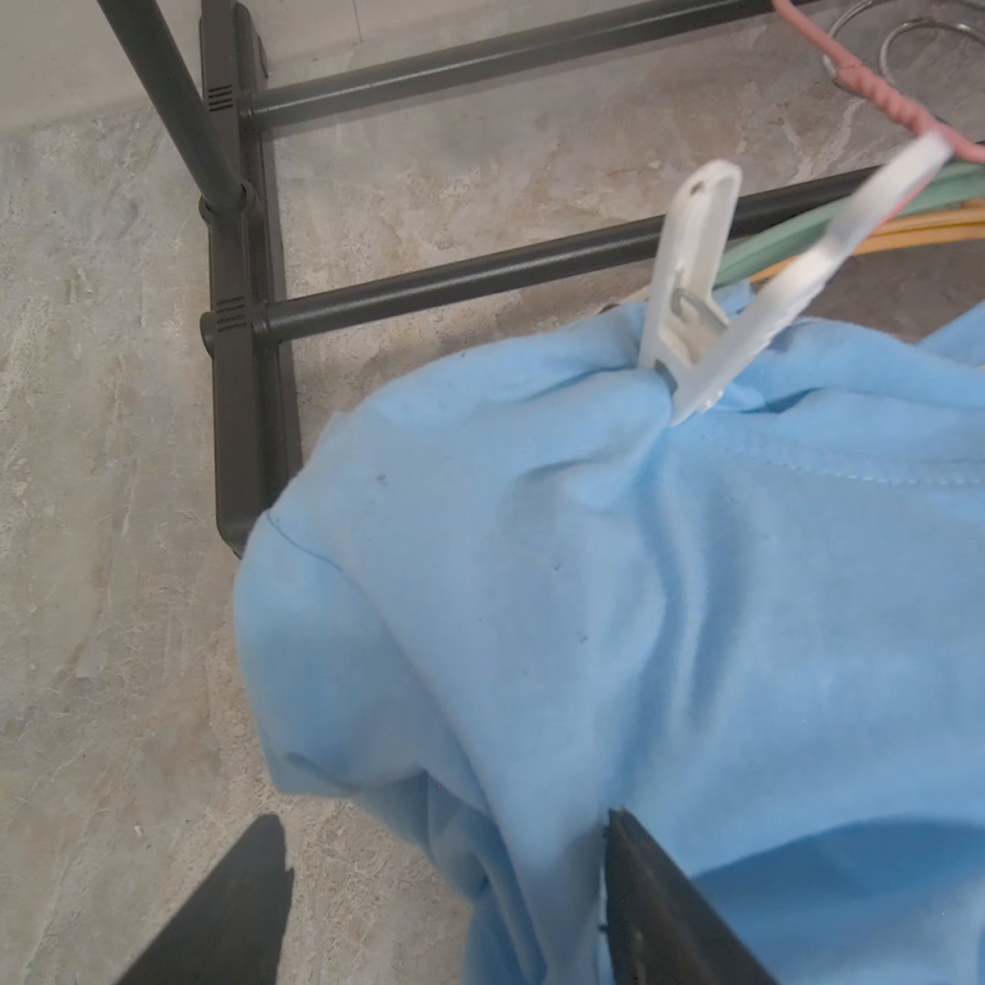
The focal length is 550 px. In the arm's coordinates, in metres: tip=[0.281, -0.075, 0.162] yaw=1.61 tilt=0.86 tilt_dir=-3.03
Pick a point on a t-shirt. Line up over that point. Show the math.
T-shirt: pixel (856, 624)
Where the gripper would land: (477, 786)
Offset right in the picture ≈ 0.075 m
Offset up in the picture ≈ 0.032 m
Picture right, in the arm's axes = (cos(yaw), sin(yaw)) = (cos(1.61), sin(1.61)) = (-0.039, 0.999)
Picture up, in the arm's axes = (-sin(yaw), cos(yaw)) = (-0.999, -0.039)
Move = offset right * picture right + offset up * picture up = 0.075 * (-0.039, 0.999) + 0.032 * (-0.999, -0.039) = (-0.035, 0.074) m
New position = tip + move = (0.281, -0.075) + (-0.035, 0.074) = (0.246, -0.001) m
Length of the move = sqrt((-0.035)^2 + 0.074^2) = 0.082 m
Lined up already (within 0.02 m)? 0.082 >= 0.02, so no
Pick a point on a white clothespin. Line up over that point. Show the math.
White clothespin: pixel (697, 346)
Where the gripper would land: (477, 786)
Offset right in the picture ≈ 0.054 m
Offset up in the picture ≈ 0.087 m
Picture right, in the arm's axes = (cos(yaw), sin(yaw)) = (cos(1.61), sin(1.61)) = (-0.039, 0.999)
Picture up, in the arm's axes = (-sin(yaw), cos(yaw)) = (-0.999, -0.039)
Move = offset right * picture right + offset up * picture up = 0.054 * (-0.039, 0.999) + 0.087 * (-0.999, -0.039) = (-0.089, 0.051) m
New position = tip + move = (0.281, -0.075) + (-0.089, 0.051) = (0.192, -0.024) m
Length of the move = sqrt((-0.089)^2 + 0.051^2) = 0.103 m
Lined up already (within 0.02 m)? 0.103 >= 0.02, so no
